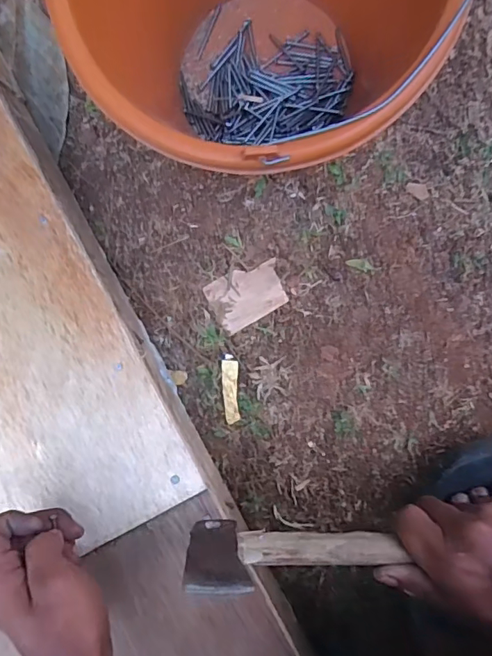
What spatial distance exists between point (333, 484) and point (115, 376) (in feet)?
0.725

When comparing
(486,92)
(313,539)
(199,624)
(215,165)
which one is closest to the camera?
(215,165)

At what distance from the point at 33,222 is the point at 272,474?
11.93 inches

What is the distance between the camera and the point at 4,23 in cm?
47.1

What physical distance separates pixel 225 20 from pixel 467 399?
15.98 inches

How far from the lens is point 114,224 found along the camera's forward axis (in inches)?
18.43

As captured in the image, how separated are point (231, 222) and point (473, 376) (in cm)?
26.0

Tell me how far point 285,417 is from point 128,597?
197mm

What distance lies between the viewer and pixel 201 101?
1.471 ft

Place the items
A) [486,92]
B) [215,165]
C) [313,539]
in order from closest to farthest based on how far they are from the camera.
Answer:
[215,165]
[313,539]
[486,92]

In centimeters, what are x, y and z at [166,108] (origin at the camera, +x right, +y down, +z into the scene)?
(-7.2, -19.9, 44.7)

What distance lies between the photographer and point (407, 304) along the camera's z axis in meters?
0.441

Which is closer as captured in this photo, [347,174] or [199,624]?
[199,624]

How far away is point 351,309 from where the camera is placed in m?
0.447

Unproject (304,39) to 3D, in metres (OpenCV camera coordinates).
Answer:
(0.052, -0.259, 0.442)

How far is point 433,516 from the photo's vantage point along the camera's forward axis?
33.4 cm

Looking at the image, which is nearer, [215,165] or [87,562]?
[215,165]

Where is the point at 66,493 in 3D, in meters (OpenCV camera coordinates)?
(-0.147, 0.135, 0.402)

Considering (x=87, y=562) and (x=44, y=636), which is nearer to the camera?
(x=44, y=636)

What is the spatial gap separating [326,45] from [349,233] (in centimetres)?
16.8

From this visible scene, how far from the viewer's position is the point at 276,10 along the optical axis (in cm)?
44.2

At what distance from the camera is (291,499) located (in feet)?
1.476

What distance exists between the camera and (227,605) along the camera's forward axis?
1.278 feet
